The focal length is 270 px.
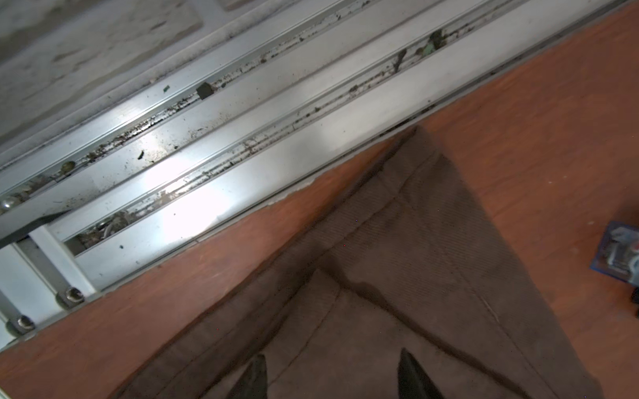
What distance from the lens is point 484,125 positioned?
0.408 ft

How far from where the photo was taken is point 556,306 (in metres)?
0.144

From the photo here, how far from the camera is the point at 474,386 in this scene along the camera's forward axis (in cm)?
14.7

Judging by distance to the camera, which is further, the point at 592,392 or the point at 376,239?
the point at 592,392

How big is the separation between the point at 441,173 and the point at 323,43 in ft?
0.292

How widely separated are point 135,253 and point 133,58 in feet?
0.289

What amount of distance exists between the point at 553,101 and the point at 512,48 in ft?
0.115

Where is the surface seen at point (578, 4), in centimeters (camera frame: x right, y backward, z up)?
(13.8, -13.5, 9.7)

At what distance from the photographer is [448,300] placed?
138mm

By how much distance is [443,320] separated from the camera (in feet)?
0.458

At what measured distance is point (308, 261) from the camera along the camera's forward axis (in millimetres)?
129

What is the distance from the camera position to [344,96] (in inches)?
5.61

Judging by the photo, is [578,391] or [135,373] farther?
[578,391]

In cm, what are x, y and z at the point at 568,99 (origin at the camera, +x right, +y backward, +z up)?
(12.3, -12.4, 4.6)

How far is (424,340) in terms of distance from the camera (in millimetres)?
140

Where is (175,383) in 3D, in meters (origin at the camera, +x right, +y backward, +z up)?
(-0.071, -0.134, -0.087)

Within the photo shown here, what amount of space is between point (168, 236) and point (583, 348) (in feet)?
0.825

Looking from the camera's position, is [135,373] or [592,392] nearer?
[135,373]

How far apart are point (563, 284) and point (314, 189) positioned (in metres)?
0.152

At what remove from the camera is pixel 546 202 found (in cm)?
13.3

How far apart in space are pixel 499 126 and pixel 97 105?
0.203 m
